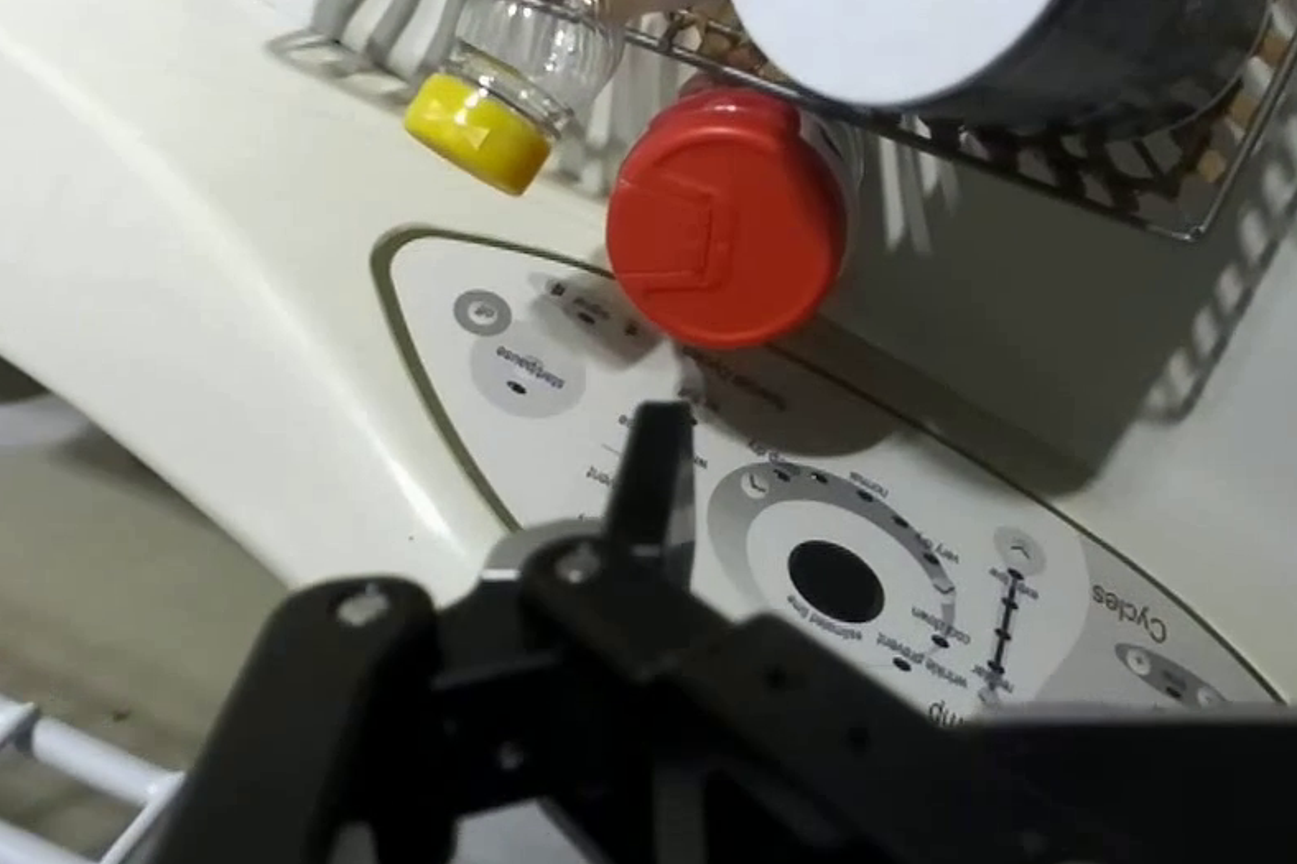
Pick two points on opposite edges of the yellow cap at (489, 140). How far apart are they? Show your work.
True size ~ 3.4 cm
Edge pixels: (418, 94), (538, 172)
Size in pixels = sqrt((538 - 418)**2 + (172 - 94)**2) = 143 px
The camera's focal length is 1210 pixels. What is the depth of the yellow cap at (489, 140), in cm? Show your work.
Depth = focal length * true size / size in pixels = 1210 * 3.4 / 143 = 28.8 cm
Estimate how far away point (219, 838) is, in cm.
8.2
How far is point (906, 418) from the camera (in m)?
0.442
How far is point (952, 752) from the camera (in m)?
0.083
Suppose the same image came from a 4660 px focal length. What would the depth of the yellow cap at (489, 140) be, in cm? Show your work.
Depth = focal length * true size / size in pixels = 4660 * 3.4 / 143 = 110.8 cm
